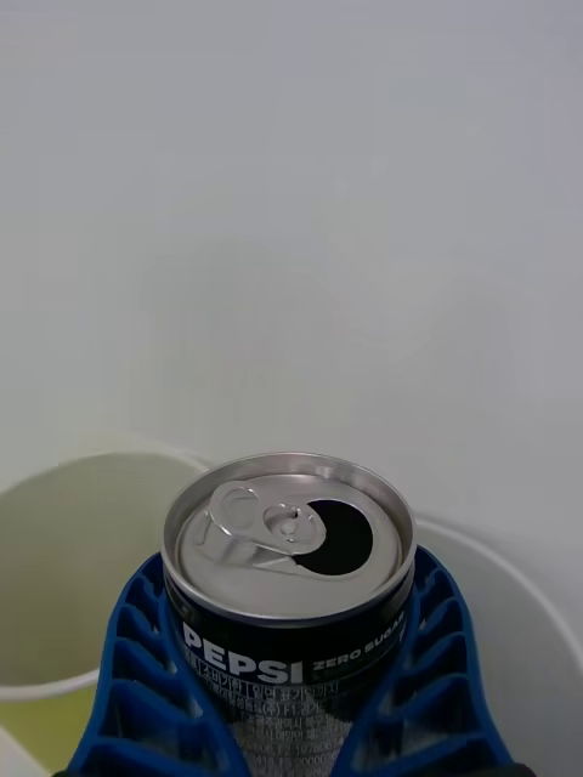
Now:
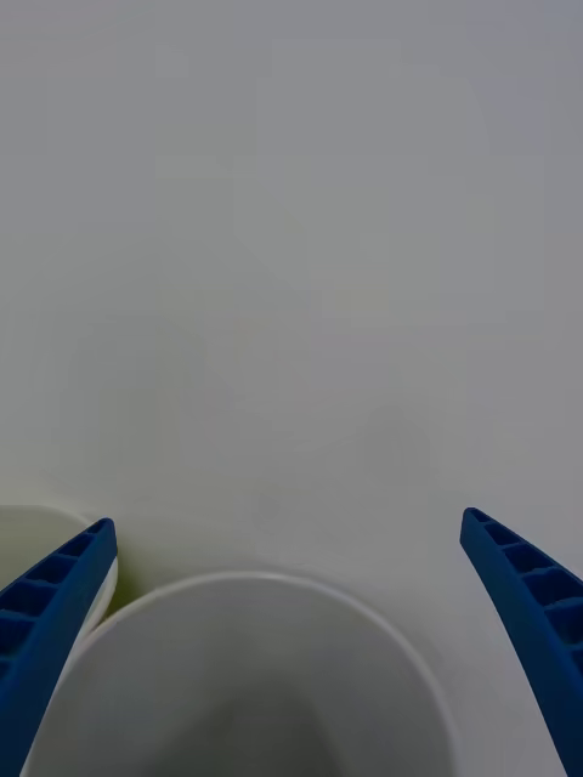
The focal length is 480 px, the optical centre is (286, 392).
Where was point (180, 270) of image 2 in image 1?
[272, 224]
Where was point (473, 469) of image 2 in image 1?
out of view
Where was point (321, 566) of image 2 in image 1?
[438, 526]
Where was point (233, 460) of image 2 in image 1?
[343, 425]
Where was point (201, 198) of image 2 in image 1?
[289, 138]
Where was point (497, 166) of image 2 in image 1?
out of view
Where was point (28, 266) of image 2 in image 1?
[112, 234]
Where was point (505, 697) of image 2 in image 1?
out of view
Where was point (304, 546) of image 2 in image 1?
[420, 508]
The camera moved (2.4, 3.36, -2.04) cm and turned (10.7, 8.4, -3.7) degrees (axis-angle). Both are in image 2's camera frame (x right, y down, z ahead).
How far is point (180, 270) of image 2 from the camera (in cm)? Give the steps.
Match in image 1: (272, 224)
Lens distortion: small
Without the rotation = (272, 224) rotated by (-10.7, -8.4, 3.7) degrees = (211, 315)
Disparity in y = 315 - 270 = 45 px
Pixels from centre = 315 - 392 = -77 px
Depth = (focal length * move down - pixels from centre * move ahead) / disparity = (480 * 3.36 - (-77) * (-2.04)) / 45 = (1612.8 - 157.08) / 45 = 1455.72 / 45 = 32.3 cm
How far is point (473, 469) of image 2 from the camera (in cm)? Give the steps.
Match in image 1: out of view, so can't triangulate
Depth ≈ 28.9 cm
